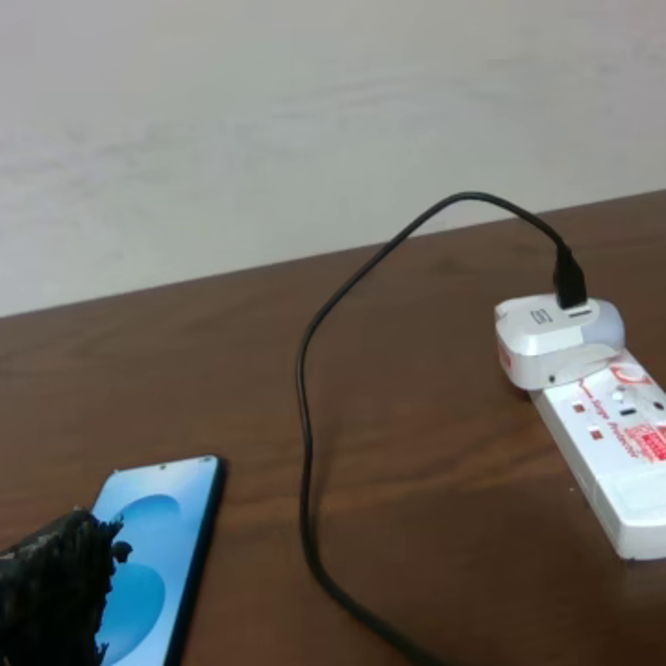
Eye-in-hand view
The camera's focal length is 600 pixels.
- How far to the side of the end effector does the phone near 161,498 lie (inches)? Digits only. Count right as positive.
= -4.9
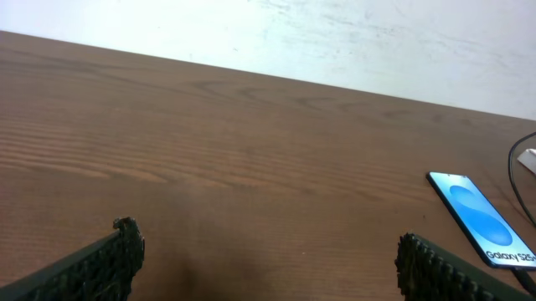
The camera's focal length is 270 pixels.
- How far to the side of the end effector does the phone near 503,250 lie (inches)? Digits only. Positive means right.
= 11.2
